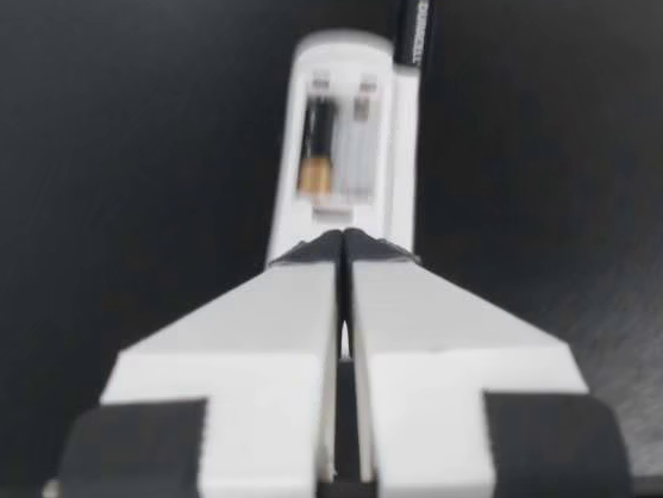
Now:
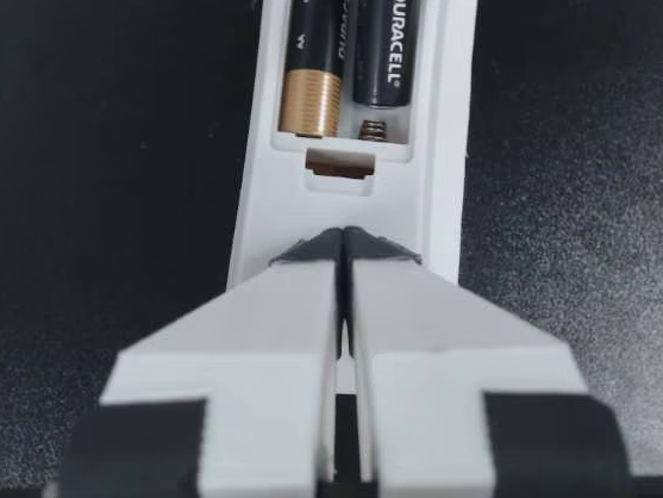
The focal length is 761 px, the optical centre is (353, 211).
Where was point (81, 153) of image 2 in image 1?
[169, 220]
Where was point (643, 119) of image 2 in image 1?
[527, 193]
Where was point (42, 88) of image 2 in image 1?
[145, 183]
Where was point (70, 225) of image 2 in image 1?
[161, 265]
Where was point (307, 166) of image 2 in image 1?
[314, 211]
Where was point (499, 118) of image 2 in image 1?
[435, 194]
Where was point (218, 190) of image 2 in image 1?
[256, 241]
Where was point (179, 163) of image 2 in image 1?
[231, 226]
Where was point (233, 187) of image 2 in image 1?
[266, 239]
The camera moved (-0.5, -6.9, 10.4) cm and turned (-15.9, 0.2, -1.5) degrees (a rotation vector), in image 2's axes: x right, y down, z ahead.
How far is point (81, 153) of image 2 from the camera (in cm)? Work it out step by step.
Same point in image 1: (169, 220)
Lens distortion: small
Without the rotation = (169, 220) rotated by (15.9, -0.2, 1.5) degrees = (162, -1)
Parallax in y = -1 − 153 = -154 px
Pixels from centre = -1 − 211 = -212 px
Depth = (focal length × move down − pixels from centre × move ahead) / parallax = (761 × (-6.9) − (-212) × 10.4) / (-154) = (-5250.9 − (-2204.8)) / (-154) = -3046.1 / (-154) = 19.8 cm
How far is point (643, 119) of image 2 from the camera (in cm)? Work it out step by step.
Same point in image 1: (527, 193)
Lens distortion: small
Without the rotation = (527, 193) rotated by (15.9, -0.2, 1.5) degrees = (535, -20)
Parallax in y = -20 − 119 = -139 px
Pixels from centre = -20 − 211 = -231 px
Depth = (focal length × move down − pixels from centre × move ahead) / parallax = (761 × (-6.9) − (-231) × 10.4) / (-139) = (-5250.9 − (-2402.4)) / (-139) = -2848.5 / (-139) = 20.5 cm
